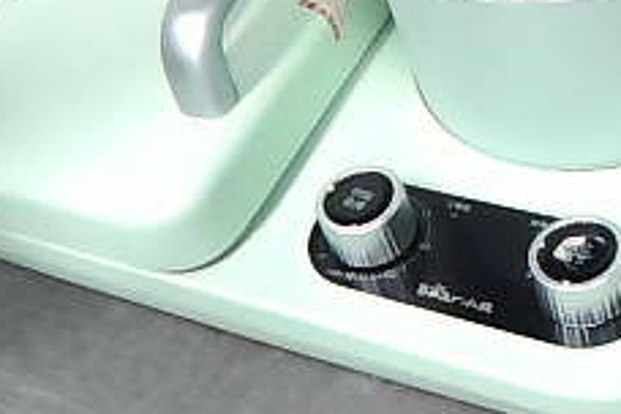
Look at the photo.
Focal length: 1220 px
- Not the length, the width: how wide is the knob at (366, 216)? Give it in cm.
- I'd say 3.1 centimeters.
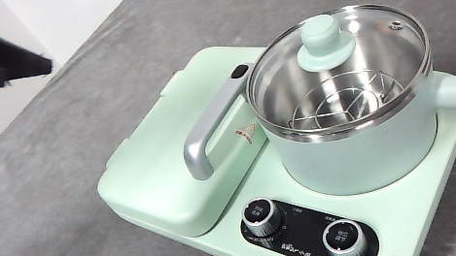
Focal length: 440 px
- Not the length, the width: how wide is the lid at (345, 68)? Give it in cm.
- I'd say 9.9 centimeters.
